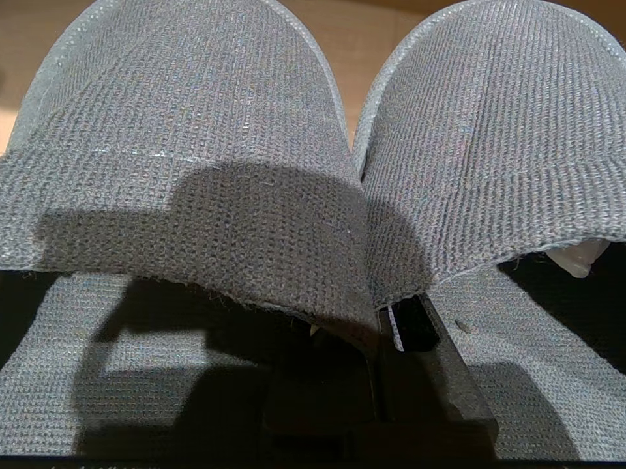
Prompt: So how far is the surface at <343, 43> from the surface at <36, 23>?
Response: approx. 17.8 inches

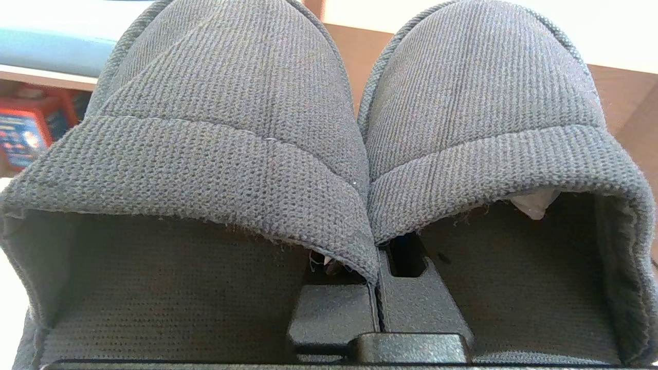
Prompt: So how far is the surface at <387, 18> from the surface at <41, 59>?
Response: approx. 26.2 inches

